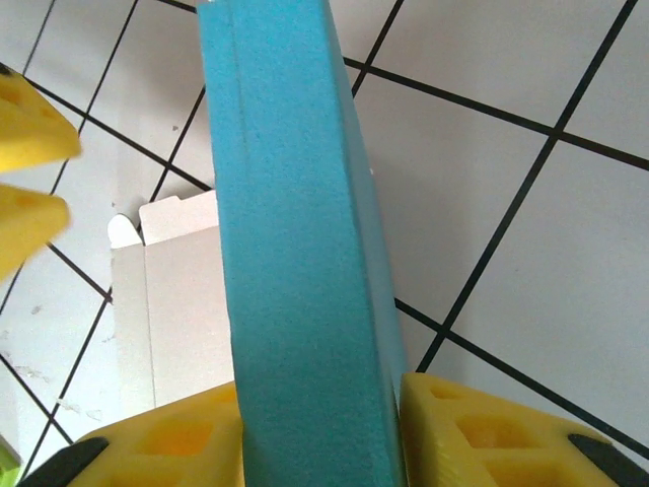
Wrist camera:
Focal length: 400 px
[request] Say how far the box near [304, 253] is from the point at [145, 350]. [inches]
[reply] About 9.0 in, straight-line.
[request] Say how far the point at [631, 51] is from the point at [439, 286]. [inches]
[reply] About 5.0 in, straight-line.
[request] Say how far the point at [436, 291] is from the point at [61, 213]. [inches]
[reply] About 6.3 in, straight-line.
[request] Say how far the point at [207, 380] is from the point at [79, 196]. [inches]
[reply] About 6.9 in, straight-line.
